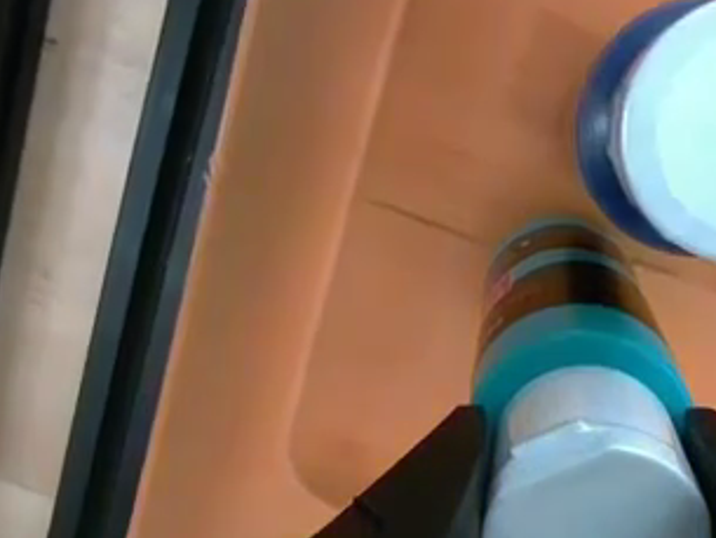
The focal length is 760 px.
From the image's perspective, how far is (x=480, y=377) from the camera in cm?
10.7

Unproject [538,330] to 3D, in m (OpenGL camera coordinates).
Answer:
(0.026, -0.009, -0.105)

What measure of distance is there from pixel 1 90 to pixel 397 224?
9.0 centimetres

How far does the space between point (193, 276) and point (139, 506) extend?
6.4 centimetres

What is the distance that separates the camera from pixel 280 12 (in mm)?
172

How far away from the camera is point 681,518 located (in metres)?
0.077

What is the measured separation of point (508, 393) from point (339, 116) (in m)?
0.095

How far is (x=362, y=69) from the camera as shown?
175 mm

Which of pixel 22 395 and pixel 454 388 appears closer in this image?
pixel 454 388

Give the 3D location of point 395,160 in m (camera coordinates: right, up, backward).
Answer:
(0.009, 0.025, -0.178)

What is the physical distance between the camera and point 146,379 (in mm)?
201

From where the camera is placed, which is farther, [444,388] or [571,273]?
[444,388]

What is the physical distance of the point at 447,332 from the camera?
0.183 m

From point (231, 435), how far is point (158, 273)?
4.4cm

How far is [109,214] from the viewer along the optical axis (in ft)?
0.649

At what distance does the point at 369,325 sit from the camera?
0.615ft

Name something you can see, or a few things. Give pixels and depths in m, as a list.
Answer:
- teal bottle [581, 459]: 0.078 m
